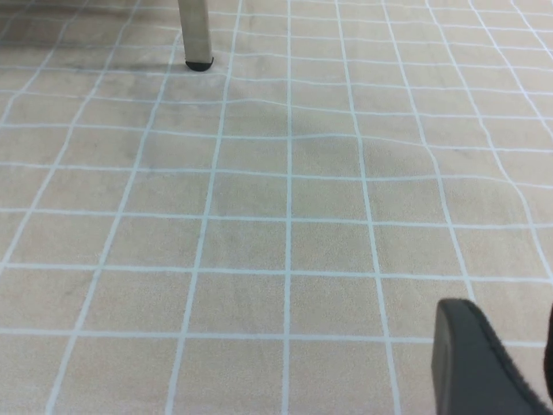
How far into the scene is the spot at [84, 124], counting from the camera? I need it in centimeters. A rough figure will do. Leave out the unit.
37
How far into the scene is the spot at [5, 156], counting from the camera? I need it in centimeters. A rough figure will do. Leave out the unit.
34
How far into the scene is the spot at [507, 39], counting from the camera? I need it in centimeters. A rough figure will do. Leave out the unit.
48
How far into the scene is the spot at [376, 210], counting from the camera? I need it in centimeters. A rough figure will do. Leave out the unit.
32
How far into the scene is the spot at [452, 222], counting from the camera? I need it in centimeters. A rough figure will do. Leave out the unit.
31
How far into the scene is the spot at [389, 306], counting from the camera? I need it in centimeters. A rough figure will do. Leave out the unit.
26
